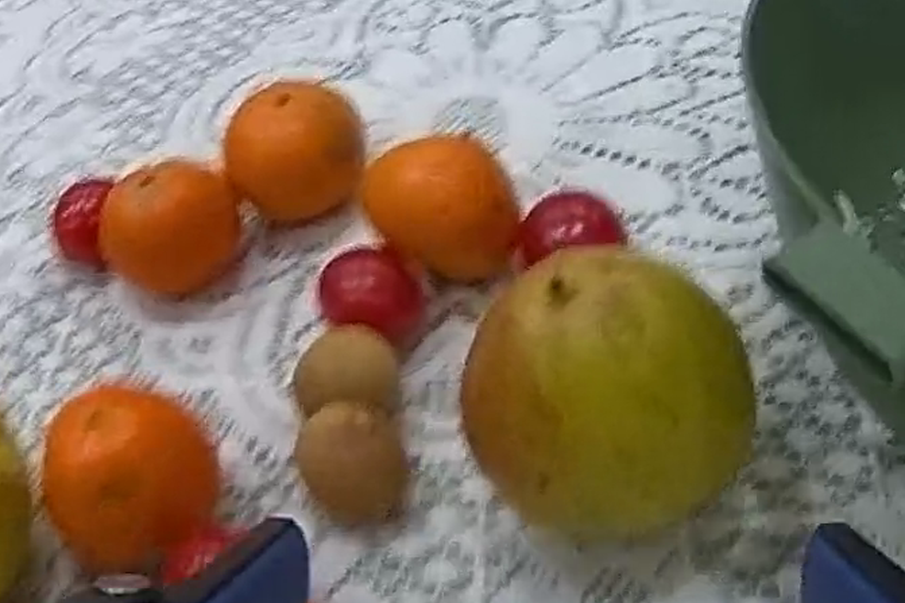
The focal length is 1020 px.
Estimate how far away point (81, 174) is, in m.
0.36
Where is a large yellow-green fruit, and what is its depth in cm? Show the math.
Pixel: (607, 386)
Edges: (513, 283), (699, 506)
Span in pixels = sqrt((699 - 513)**2 + (506 - 283)**2) = 290 px
Real span ~ 5.9 cm
Depth = focal length * real span / span in pixels = 1020 * 5.9 / 290 = 20.8 cm
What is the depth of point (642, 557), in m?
0.23
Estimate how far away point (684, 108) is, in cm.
34.3
